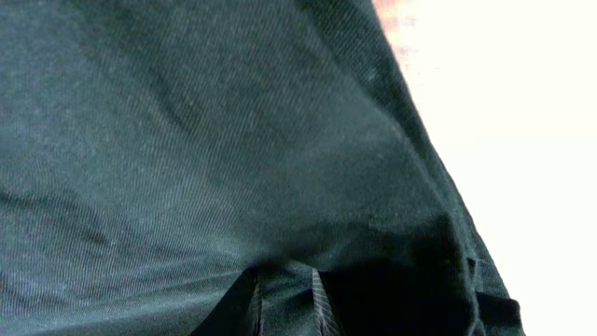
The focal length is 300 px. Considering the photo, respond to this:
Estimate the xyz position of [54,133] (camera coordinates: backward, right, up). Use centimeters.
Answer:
(-8.0, -6.4, 0.9)

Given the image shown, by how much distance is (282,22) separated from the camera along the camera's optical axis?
0.233 feet

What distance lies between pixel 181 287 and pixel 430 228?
82 millimetres

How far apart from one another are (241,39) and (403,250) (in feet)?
0.252

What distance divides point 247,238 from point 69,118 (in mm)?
58

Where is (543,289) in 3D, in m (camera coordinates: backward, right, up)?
(-0.113, 0.093, -0.046)

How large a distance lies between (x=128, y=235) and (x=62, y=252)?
0.070 ft

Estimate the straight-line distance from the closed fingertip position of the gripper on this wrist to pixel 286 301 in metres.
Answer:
0.028

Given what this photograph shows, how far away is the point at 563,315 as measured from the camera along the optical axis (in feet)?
0.390

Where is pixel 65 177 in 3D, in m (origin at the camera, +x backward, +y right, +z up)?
(-0.084, -0.064, -0.003)

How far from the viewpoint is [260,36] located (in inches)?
2.84

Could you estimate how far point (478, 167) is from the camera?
89mm

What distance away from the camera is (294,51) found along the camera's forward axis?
73mm

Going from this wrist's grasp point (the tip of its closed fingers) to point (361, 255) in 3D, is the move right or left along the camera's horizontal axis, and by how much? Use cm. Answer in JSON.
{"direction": "right", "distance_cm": 2.1}

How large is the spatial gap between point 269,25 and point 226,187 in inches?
1.69

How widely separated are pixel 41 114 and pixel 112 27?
30 mm

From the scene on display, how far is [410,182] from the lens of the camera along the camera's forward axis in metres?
0.085

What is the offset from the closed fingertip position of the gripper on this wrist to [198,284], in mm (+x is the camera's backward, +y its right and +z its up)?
(-4, -32, -4)

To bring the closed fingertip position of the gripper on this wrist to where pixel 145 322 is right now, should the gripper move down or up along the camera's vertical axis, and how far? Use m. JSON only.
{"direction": "down", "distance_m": 0.022}

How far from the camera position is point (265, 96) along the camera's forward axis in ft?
0.249

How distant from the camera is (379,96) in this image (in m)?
0.080

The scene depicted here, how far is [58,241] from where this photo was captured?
0.293 ft
